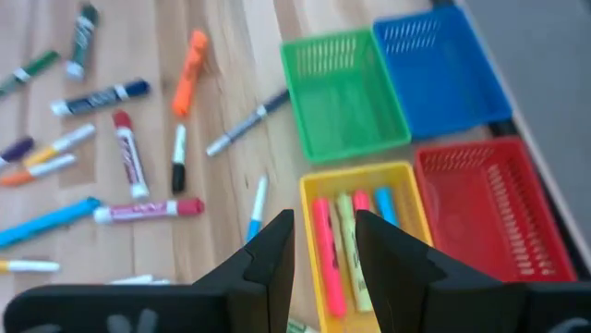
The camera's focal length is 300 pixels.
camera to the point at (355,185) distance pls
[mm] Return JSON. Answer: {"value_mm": 324}
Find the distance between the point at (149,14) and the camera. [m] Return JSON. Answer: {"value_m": 0.442}
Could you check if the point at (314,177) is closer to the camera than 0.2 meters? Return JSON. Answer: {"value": false}
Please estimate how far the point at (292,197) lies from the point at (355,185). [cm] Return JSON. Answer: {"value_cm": 7.5}
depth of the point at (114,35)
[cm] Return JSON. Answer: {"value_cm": 43.2}
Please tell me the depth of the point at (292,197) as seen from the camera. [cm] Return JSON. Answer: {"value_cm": 35.2}
